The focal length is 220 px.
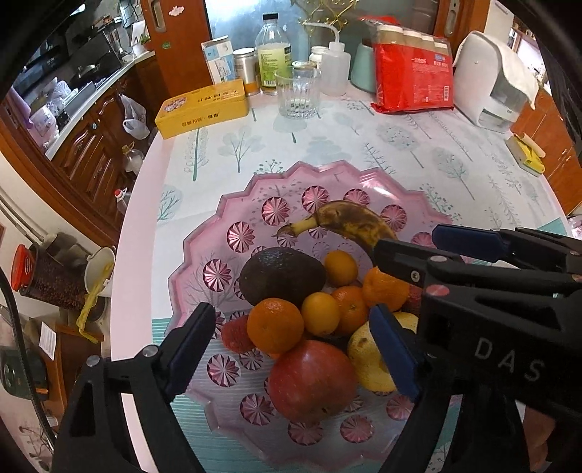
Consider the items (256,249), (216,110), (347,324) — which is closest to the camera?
(347,324)

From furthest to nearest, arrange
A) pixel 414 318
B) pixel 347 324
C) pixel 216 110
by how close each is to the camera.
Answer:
pixel 216 110
pixel 347 324
pixel 414 318

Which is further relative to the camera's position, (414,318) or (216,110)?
(216,110)

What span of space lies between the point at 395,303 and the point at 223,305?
148mm

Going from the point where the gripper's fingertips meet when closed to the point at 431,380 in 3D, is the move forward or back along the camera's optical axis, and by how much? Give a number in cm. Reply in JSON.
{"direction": "back", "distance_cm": 7.4}

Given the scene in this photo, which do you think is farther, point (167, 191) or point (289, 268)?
point (167, 191)

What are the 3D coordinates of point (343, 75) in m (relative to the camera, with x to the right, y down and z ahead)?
(0.116, -0.368, 0.366)

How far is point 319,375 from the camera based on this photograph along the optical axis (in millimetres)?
128

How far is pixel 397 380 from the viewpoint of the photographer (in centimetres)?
7.2

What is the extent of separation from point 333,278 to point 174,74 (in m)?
0.600

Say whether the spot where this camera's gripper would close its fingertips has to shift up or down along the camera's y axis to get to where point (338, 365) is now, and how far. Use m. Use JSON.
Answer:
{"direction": "down", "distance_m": 0.048}

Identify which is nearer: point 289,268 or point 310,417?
point 310,417

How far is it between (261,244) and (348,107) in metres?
0.358

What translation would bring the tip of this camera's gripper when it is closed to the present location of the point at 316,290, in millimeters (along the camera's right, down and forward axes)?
(24, 3, 64)

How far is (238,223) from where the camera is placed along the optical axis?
0.682 ft

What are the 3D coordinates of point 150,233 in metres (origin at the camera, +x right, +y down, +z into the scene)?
(-0.192, -0.018, 0.266)

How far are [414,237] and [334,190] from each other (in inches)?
3.81

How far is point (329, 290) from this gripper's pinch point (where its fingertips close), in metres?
0.097

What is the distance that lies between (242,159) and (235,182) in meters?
0.047

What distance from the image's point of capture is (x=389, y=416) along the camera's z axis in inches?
5.22

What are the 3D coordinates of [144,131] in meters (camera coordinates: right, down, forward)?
(-1.039, -0.822, 1.197)

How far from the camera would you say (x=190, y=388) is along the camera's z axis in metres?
0.131

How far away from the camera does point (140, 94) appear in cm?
117.6

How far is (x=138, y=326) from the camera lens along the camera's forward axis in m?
0.212

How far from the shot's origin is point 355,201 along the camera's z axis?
0.224m

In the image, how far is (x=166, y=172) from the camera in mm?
316

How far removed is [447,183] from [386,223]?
19.4 centimetres
